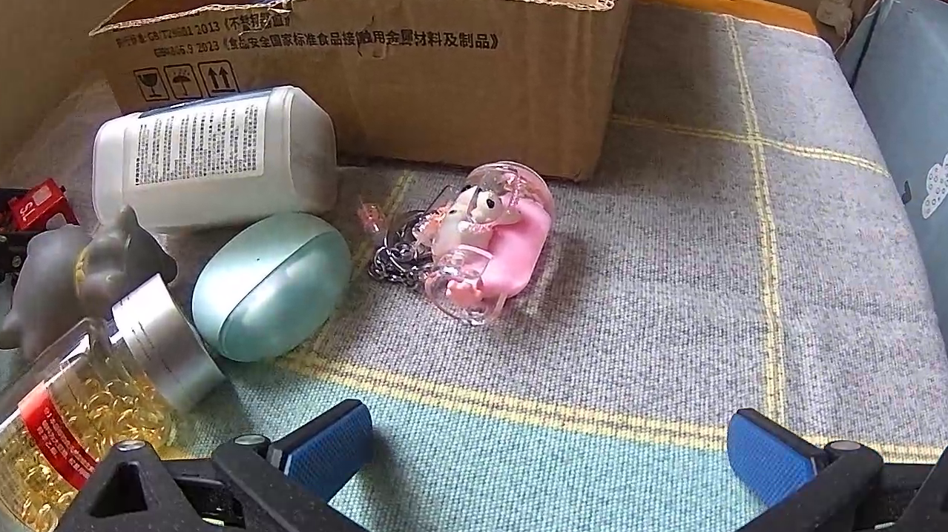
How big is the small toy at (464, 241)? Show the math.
True size ≈ 5.1 cm
Endpoints: (434, 302), (505, 162)
Apparent size = √((505 − 434)² + (302 − 162)²) = 157 px
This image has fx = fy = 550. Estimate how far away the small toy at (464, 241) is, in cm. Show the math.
Distance from the camera = focal length × true size ÷ apparent size = 550 × 5.1 ÷ 157 = 17.9 cm
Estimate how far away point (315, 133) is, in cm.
17.3
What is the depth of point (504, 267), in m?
0.168
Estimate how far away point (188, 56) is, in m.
0.186
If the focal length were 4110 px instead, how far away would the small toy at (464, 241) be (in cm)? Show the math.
Distance from the camera = focal length × true size ÷ apparent size = 4110 × 5.1 ÷ 157 = 133.5 cm
